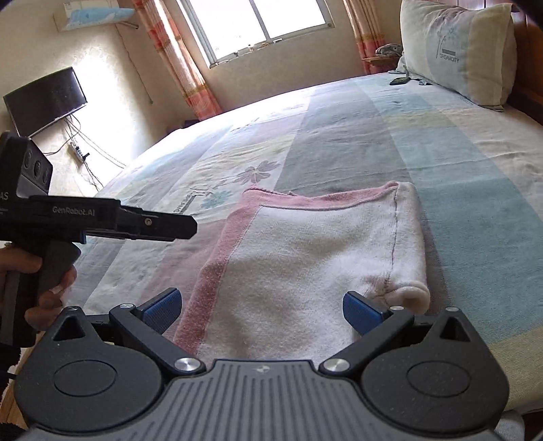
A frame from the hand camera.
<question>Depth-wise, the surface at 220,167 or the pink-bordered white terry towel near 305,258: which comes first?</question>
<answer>the pink-bordered white terry towel near 305,258</answer>
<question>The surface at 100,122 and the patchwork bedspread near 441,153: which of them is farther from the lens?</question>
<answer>the surface at 100,122</answer>
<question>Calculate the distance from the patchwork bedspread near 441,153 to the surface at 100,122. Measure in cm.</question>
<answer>246.3 centimetres</answer>
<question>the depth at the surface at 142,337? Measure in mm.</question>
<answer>70 millimetres</answer>
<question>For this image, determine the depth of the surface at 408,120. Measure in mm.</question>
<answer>505 millimetres</answer>
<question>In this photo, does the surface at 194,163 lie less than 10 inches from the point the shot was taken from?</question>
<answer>no</answer>
